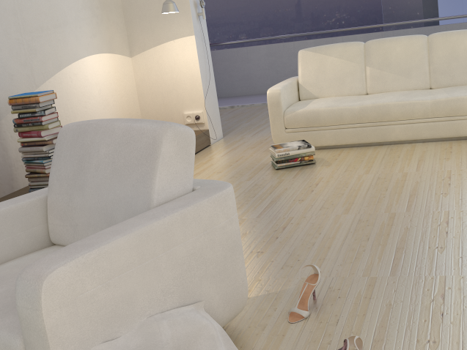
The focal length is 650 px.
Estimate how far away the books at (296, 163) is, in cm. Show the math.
Edges: (272, 166), (314, 163)
Physical span ≈ 34.4 cm
Span in the image = √((314 − 272)² + (166 − 163)²) = 42 px
Depth = focal length × physical span / span in the image = 650 × 34.4 / 42 = 532.4 cm
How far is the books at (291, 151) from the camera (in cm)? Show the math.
Edges: (269, 152), (314, 148)
Physical span ≈ 36.2 cm
Span in the image = √((314 − 269)² + (152 − 148)²) = 45 px
Depth = focal length × physical span / span in the image = 650 × 36.2 / 45 = 522.9 cm
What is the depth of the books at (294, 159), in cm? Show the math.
Edges: (273, 162), (314, 156)
Physical span ≈ 32.7 cm
Span in the image = √((314 − 273)² + (162 − 156)²) = 41 px
Depth = focal length × physical span / span in the image = 650 × 32.7 / 41 = 518.4 cm
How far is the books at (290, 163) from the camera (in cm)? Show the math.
Edges: (272, 165), (315, 162)
Physical span ≈ 34.8 cm
Span in the image = √((315 − 272)² + (165 − 162)²) = 43 px
Depth = focal length × physical span / span in the image = 650 × 34.8 / 43 = 526.0 cm
